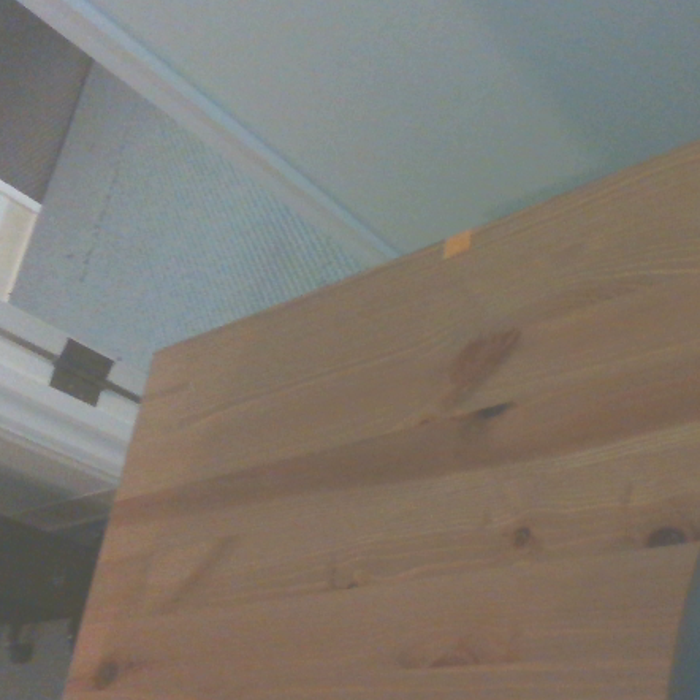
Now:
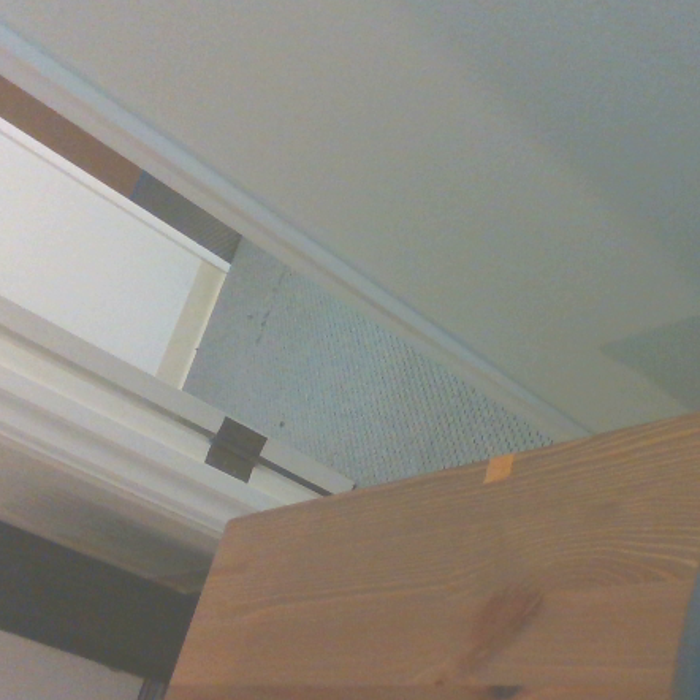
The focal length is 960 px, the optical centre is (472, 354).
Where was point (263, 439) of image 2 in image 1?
[110, 362]
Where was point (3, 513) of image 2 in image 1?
out of view
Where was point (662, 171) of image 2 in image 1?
[563, 15]
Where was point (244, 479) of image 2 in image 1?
[92, 402]
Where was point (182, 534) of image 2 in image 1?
[25, 464]
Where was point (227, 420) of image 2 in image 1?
[70, 341]
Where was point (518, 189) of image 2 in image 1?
[425, 35]
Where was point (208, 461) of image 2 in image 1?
[52, 384]
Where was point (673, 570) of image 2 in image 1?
[644, 280]
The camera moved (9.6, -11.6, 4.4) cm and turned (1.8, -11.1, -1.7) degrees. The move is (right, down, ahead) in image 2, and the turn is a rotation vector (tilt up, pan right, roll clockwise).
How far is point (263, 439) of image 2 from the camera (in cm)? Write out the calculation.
Match in image 1: (110, 362)
Lens distortion: small
Corrected for the turn = (110, 362) rotated by (-1.8, 11.1, 1.7) degrees = (310, 384)
Shift in y = 384 - 439 = -55 px
Pixels from centre = 384 - 354 = 30 px
Depth = (focal length · move down - pixels from centre · move ahead) / shift = (960 · (-11.6) - 30 · 4.4) / (-55) = (-11136 - 132) / (-55) = -11268 / (-55) = 204.9 cm
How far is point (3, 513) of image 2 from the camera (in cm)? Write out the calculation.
Match in image 1: out of view, so can't triangulate
Estimated depth ≈ 218.1 cm
